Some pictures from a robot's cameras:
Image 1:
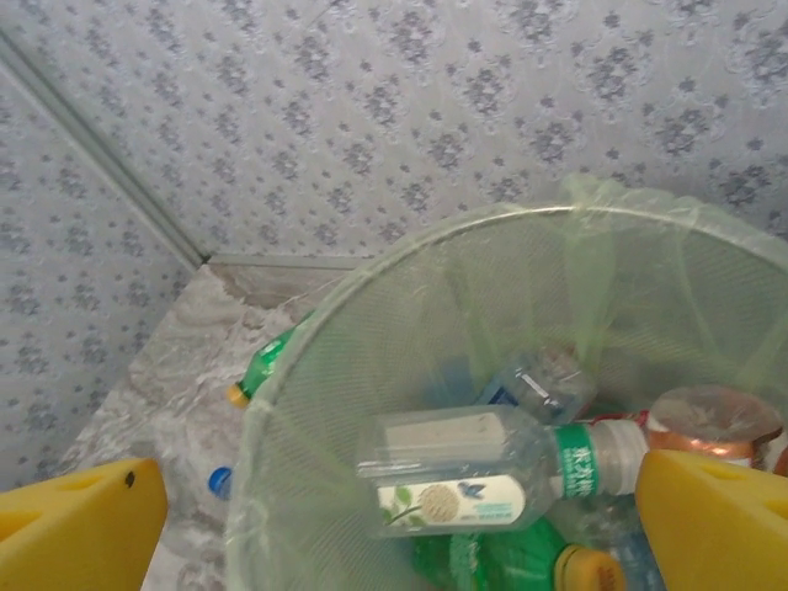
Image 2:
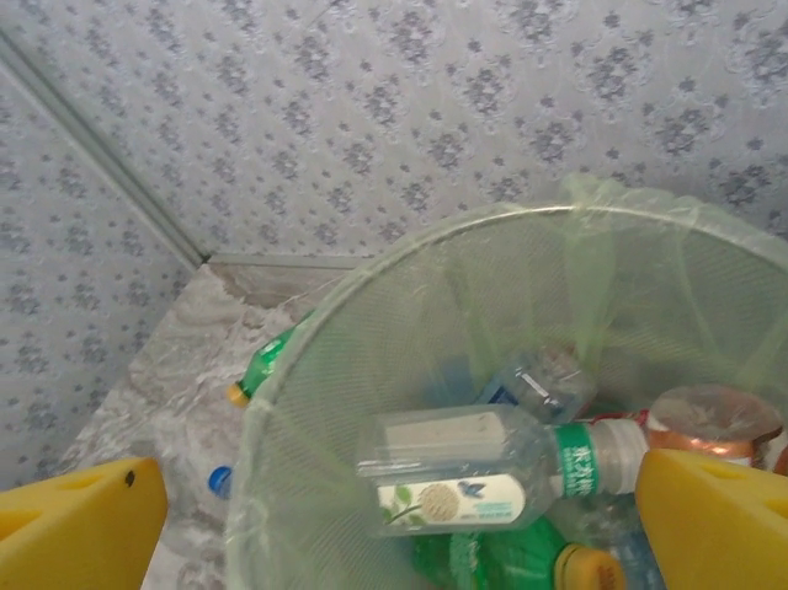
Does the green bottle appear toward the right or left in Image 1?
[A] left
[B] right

A

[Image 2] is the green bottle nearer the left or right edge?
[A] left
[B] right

A

